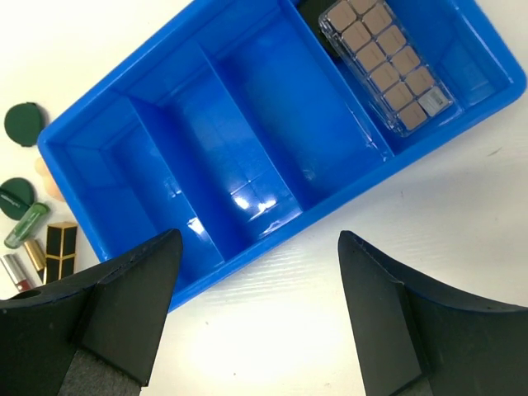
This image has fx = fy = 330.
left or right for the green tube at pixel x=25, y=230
left

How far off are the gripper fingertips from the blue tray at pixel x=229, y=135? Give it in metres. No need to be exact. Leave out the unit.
0.20

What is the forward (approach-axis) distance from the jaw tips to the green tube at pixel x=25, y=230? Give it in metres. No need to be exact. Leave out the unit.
0.13

